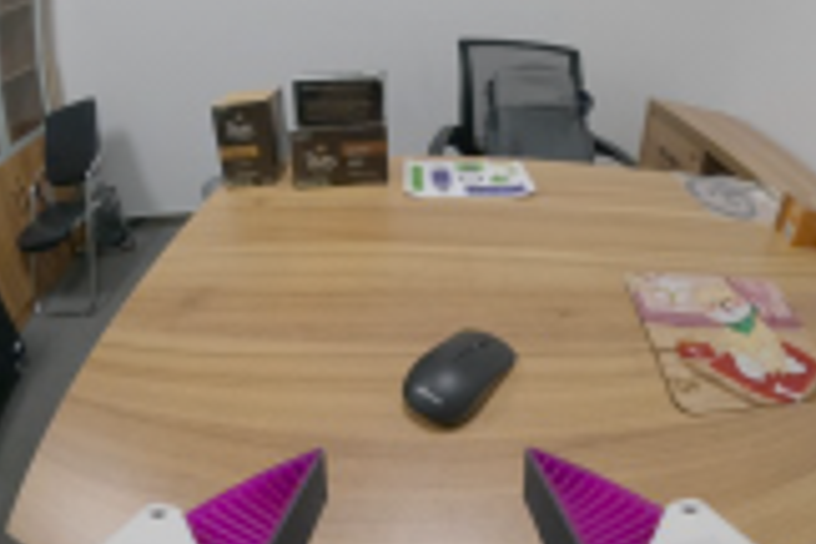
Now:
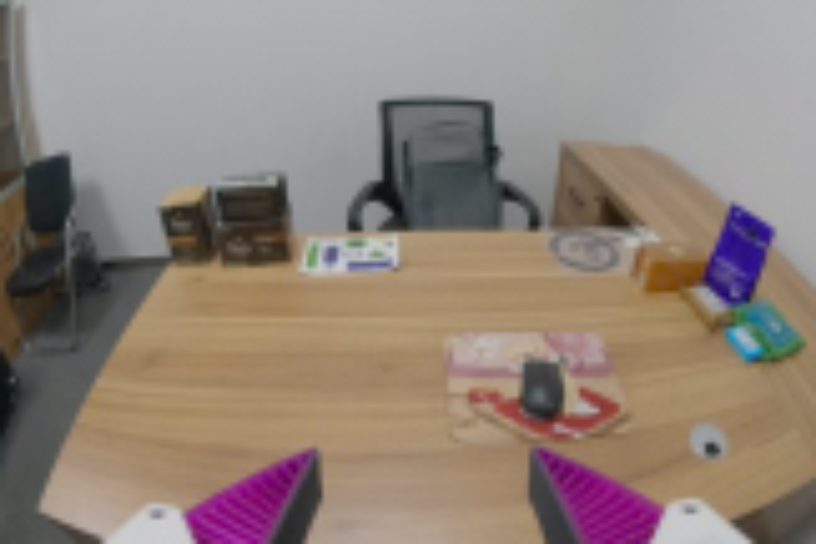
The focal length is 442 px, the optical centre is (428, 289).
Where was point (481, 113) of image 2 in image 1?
[567, 60]
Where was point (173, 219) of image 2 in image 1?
[230, 123]
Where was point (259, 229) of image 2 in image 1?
[351, 135]
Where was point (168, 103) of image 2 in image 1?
[209, 44]
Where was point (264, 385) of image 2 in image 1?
[383, 335]
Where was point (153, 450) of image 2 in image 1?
[196, 443]
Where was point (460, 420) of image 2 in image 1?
[681, 382]
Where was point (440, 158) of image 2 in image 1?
[529, 102]
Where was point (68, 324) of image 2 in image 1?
[86, 285]
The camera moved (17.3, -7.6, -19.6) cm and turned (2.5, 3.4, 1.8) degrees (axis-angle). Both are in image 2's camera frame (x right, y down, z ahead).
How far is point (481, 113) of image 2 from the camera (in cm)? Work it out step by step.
Same point in image 1: (567, 60)
Lens distortion: too large to triangulate
Estimated depth ≈ 154.9 cm
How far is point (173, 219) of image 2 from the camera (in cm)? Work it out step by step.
Same point in image 1: (230, 123)
Lens distortion: too large to triangulate
Estimated depth ≈ 78.3 cm
